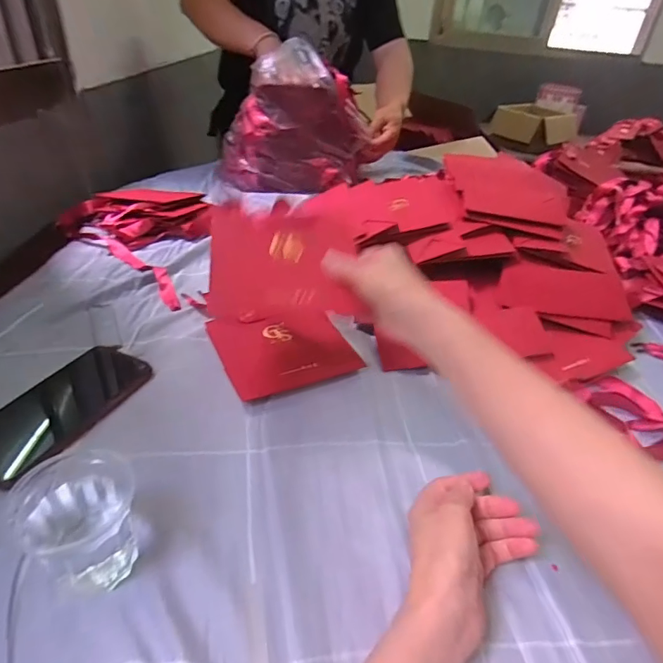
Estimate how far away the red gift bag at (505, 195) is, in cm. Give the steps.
Endpoints: (446, 177), (567, 195)
Physical span ≈ 18.2 cm
Span in the image = √((567 − 446)² + (195 − 177)²) = 122 px
Focal length ≈ 450 px
Depth = focal length × physical span ÷ span in the image = 450 × 18.2 ÷ 122 = 67.1 cm
